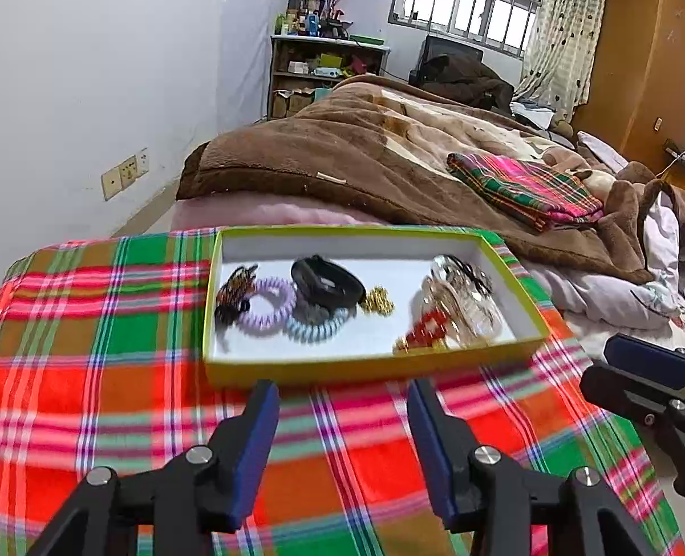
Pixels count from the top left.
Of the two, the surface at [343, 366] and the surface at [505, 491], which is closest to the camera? the surface at [505, 491]
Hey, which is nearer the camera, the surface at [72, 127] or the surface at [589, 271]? the surface at [589, 271]
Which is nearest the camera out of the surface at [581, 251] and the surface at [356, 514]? the surface at [356, 514]
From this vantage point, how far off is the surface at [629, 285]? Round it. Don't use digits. forty-nine centimetres
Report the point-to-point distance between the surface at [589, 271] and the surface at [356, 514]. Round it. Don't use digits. fifty-six centimetres
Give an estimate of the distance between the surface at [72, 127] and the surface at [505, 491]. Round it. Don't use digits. one hundred nine centimetres
